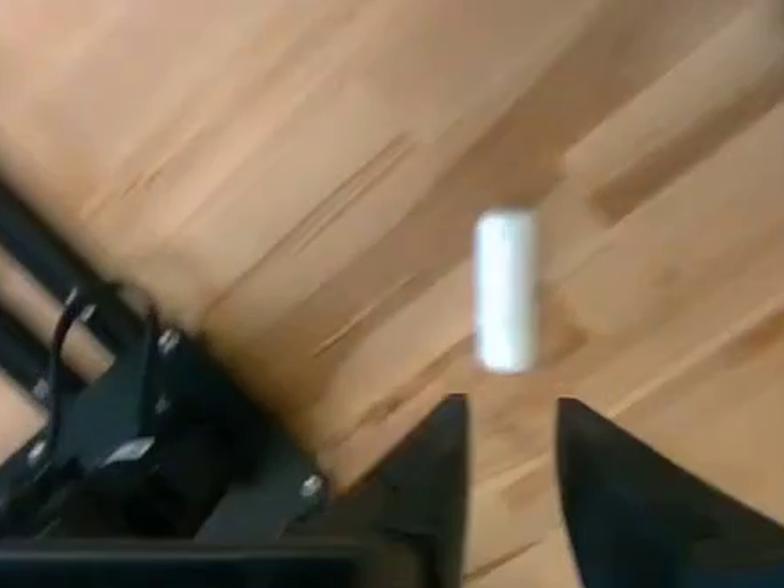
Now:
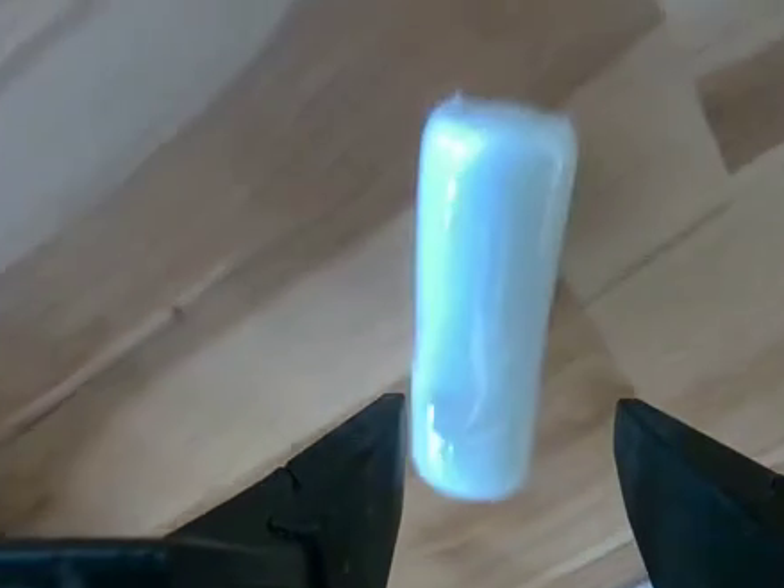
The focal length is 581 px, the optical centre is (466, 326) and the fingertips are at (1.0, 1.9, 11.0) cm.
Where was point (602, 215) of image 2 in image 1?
[555, 251]
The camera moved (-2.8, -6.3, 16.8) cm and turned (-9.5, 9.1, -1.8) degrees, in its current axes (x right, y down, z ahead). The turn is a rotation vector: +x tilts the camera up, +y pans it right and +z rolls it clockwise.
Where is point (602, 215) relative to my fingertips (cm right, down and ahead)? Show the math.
Same point in image 1: (555, 251)
Lens distortion: small
With the camera's turn undone = (555, 251) rotated by (9.5, -9.1, 1.8) degrees = (467, 153)
Parallax in x = 467 - 602 = -135 px
Pixels from centre = 467 - 466 = 1 px
Depth = (focal length · move right - pixels from centre · move ahead) / parallax = (581 · (-2.8) - 1 · 16.8) / (-135) = (-1626.8 - 16.8) / (-135) = -1643.6 / (-135) = 12.2 cm
Right of the camera = (x - centre x) · depth / focal length = (602 - 466) · 12.2 / 581 = 2.9 cm
Down from the camera = (y - centre y) · depth / focal length = (215 - 326) · 12.2 / 581 = -2.3 cm
Offset = (right, down, depth) - fingertips = (2.9, -2.3, 12.2) - (1.0, 1.9, 11.0) = (1.9, -4.2, 1.2) cm
Between the fingers? no
